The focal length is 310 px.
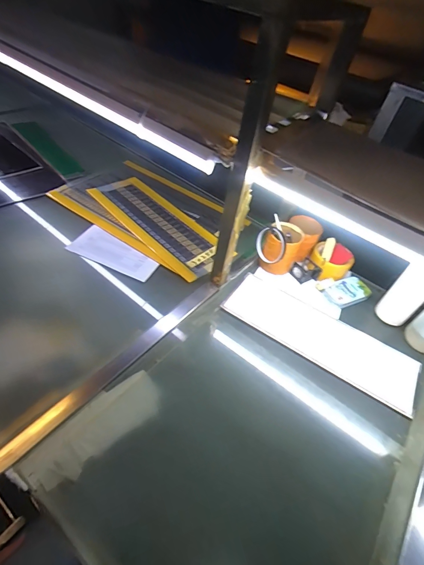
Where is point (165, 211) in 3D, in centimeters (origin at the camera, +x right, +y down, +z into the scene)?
(-13.2, -20.0, 88.7)

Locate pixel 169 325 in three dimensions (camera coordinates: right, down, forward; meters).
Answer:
(-0.084, 0.087, 0.626)

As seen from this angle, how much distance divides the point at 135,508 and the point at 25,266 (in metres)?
0.556

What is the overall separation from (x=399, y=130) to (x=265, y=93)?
1.141 meters

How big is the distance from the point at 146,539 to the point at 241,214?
20.60 inches

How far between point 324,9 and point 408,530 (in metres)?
0.720

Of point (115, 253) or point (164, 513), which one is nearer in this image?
point (164, 513)

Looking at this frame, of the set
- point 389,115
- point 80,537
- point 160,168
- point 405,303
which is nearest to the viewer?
point 80,537

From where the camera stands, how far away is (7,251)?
2.395 feet

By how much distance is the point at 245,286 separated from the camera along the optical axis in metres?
0.732

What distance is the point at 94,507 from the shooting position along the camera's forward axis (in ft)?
1.400

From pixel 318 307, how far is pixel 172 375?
369 millimetres

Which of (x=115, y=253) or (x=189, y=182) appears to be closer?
(x=115, y=253)

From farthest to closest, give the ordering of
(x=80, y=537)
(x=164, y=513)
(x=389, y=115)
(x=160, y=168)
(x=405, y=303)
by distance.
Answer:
(x=389, y=115)
(x=160, y=168)
(x=405, y=303)
(x=164, y=513)
(x=80, y=537)

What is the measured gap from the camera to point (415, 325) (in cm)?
67.4

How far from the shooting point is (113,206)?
0.865 m

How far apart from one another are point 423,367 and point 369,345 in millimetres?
114

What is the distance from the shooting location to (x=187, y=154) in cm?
55.8

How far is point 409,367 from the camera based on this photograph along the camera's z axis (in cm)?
63.0

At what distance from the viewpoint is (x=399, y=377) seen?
2.009ft

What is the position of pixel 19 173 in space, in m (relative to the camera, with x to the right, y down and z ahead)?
(-0.532, -0.300, 0.868)

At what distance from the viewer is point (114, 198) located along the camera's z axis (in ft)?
2.897
